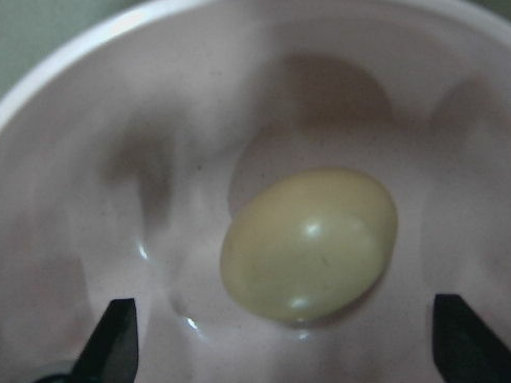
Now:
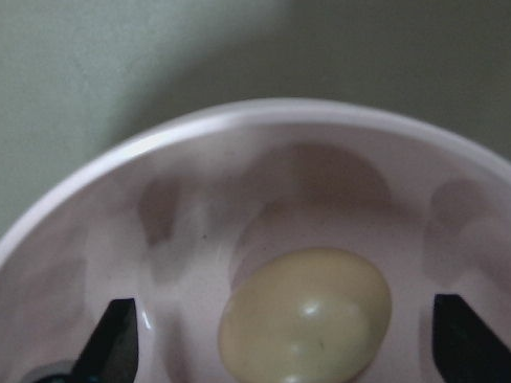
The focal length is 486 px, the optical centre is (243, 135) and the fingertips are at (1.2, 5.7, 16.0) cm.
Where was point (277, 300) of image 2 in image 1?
[277, 222]
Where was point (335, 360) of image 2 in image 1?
[342, 277]
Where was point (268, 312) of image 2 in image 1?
[269, 234]
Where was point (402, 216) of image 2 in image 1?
[405, 128]
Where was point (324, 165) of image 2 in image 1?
[318, 80]
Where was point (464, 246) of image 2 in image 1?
[472, 153]
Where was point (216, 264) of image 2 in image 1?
[214, 195]
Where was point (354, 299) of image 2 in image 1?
[358, 216]
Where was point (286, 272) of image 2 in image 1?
[285, 193]
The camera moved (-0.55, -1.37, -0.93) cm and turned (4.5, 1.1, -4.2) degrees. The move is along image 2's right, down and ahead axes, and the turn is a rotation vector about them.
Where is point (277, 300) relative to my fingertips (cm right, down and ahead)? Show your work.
Same point in image 1: (277, 222)
Lens distortion: small
Without the rotation = (277, 222) rotated by (-4.5, -1.1, 4.2) degrees = (260, 264)
Parallax in y = 264 - 300 = -36 px
Pixels from centre = 264 - 135 = 129 px
Depth = (focal length × move down - pixels from centre × move ahead) / parallax = (486 × (-1.37) - 129 × (-0.93)) / (-36) = (-665.82 - (-119.97)) / (-36) = -545.85 / (-36) = 15.2 cm
Right of the camera = (x - centre x) × depth / focal length = (277 - 243) × 15.2 / 486 = 1.1 cm
Down from the camera = (y - centre y) × depth / focal length = (300 - 135) × 15.2 / 486 = 5.2 cm
From the fingertips = (right, down, depth) - fingertips = (1.1, 5.2, 15.2) - (1.2, 5.7, 16.0) = (-0.1, -0.5, -0.8) cm
Between the fingers? yes
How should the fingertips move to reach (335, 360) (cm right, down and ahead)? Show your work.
Same point in image 1: (342, 277)
Lens distortion: small
Without the rotation = (342, 277) rotated by (-4.5, -1.1, 4.2) degrees = (323, 326)
Parallax in y = 326 - 360 = -34 px
Pixels from centre = 326 - 135 = 191 px
Depth = (focal length × move down - pixels from centre × move ahead) / parallax = (486 × (-1.37) - 191 × (-0.93)) / (-34) = (-665.82 - (-177.63)) / (-34) = -488.19 / (-34) = 14.4 cm
Right of the camera = (x - centre x) × depth / focal length = (335 - 243) × 14.4 / 486 = 2.7 cm
Down from the camera = (y - centre y) × depth / focal length = (360 - 135) × 14.4 / 486 = 6.7 cm
From the fingertips = (right, down, depth) - fingertips = (2.7, 6.7, 14.4) - (1.2, 5.7, 16.0) = (1.5, 1.0, -1.6) cm
Between the fingers? yes
